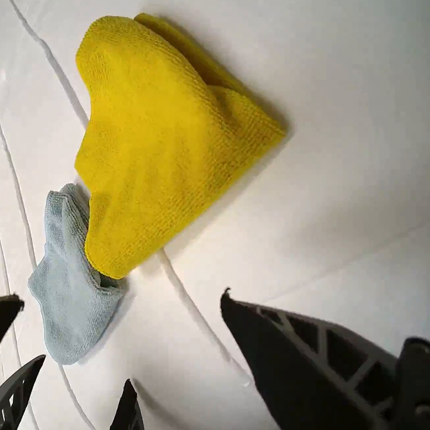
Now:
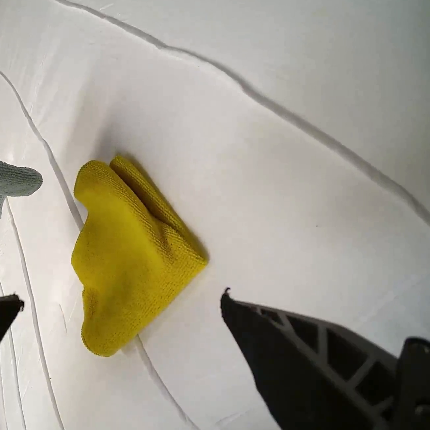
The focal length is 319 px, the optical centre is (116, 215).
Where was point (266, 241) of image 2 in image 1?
[382, 88]
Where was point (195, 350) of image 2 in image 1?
[254, 263]
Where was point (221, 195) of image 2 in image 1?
[306, 33]
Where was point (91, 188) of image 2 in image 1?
[105, 49]
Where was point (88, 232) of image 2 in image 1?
[99, 120]
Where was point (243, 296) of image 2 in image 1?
[342, 175]
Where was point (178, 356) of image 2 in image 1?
[225, 273]
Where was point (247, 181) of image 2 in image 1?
[348, 7]
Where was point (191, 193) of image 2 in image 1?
[257, 40]
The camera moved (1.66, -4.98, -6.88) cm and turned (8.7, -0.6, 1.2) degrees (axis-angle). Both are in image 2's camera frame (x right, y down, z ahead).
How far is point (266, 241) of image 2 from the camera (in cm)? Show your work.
Match in image 1: (382, 88)
Lens distortion: too large to triangulate
Estimated depth ~ 18.2 cm
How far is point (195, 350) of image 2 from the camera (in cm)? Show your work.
Match in image 1: (254, 263)
Lens distortion: small
With the camera's turn undone = (254, 263) rotated by (-8.7, 0.6, -1.2) degrees = (264, 311)
Disparity in x = 264 - 195 = 69 px
Pixels from centre = 264 - 116 = 148 px
Depth = (focal length * move right - pixels from centre * move ahead) / disparity = (319 * 1.66 - 148 * (-6.88)) / 69 = (529.54 - (-1018.24)) / 69 = 1547.78 / 69 = 22.4 cm
